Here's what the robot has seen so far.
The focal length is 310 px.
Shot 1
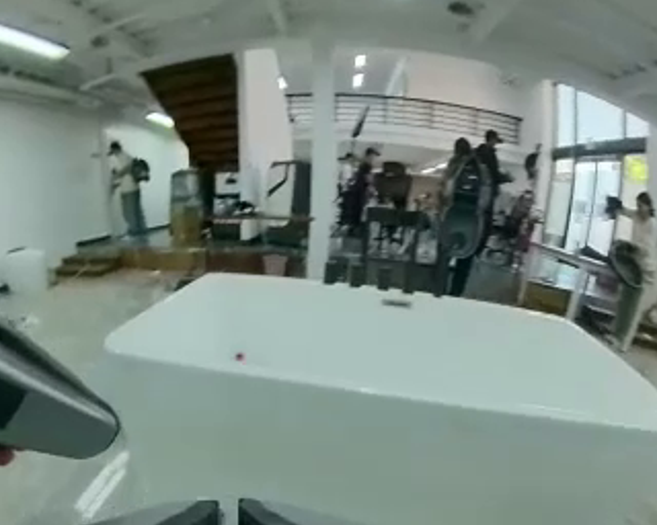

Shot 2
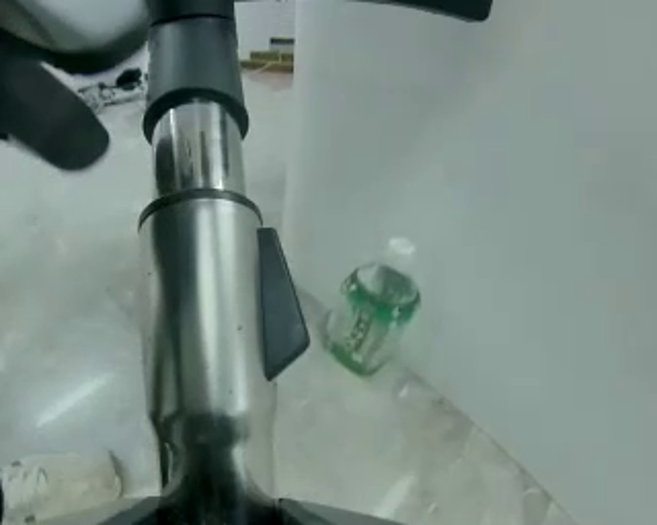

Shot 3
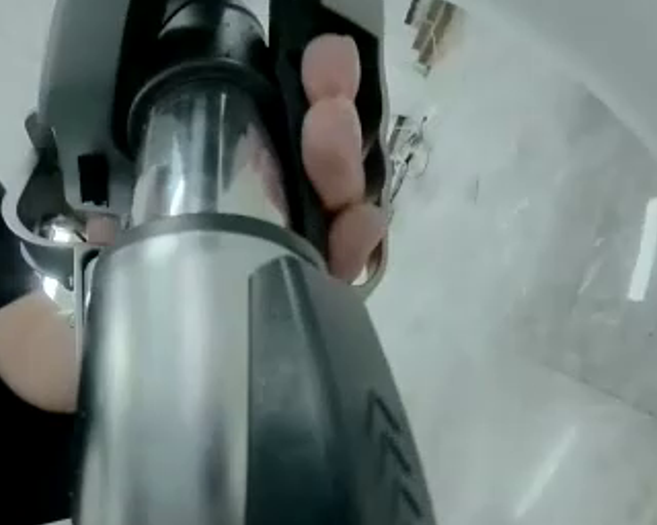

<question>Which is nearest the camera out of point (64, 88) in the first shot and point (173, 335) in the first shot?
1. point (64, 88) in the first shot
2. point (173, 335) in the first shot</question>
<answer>2. point (173, 335) in the first shot</answer>
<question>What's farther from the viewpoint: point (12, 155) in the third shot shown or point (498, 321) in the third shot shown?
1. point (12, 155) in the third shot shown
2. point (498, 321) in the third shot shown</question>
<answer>1. point (12, 155) in the third shot shown</answer>
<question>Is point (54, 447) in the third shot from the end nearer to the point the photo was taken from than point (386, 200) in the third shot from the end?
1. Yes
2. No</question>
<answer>1. Yes</answer>
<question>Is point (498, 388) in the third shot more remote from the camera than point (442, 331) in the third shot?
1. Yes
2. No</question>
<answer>2. No</answer>
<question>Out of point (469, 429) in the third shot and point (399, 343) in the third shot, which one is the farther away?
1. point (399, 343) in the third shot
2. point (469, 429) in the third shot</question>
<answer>1. point (399, 343) in the third shot</answer>
